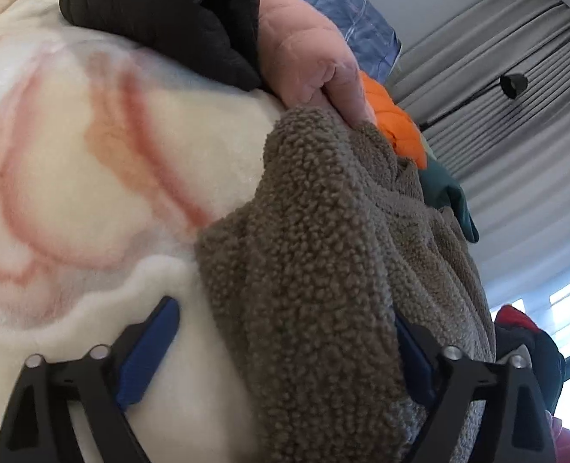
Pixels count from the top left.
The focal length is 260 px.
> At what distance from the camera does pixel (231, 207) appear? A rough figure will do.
Depth: 14 cm.
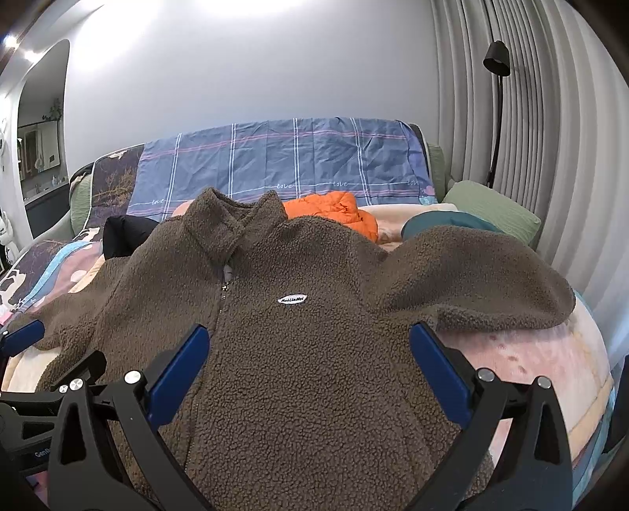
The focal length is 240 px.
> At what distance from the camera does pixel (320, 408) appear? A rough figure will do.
Depth: 20 cm.
